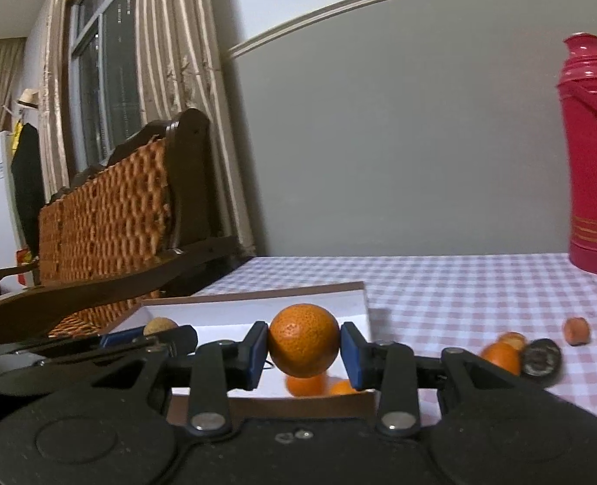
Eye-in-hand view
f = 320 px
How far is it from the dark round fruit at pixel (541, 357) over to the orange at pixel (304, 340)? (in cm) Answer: Roughly 20.2 cm.
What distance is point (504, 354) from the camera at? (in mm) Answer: Roughly 192 mm.
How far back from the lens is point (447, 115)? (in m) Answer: Roughly 0.507 m.
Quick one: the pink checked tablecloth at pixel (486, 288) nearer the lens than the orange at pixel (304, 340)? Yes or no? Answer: No.
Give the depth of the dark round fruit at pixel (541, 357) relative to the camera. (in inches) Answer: Roughly 7.4 in.
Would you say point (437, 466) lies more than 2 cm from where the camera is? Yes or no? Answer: Yes.
